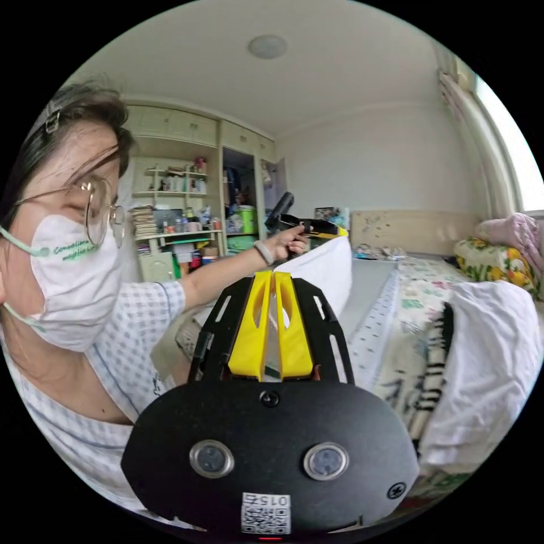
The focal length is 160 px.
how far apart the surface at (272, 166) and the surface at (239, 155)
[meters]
0.799
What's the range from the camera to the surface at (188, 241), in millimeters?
2118
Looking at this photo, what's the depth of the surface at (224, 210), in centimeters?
233.6
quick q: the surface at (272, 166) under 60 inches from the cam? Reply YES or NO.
NO
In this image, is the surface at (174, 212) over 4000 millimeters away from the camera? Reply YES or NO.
NO
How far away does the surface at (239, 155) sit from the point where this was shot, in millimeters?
2336
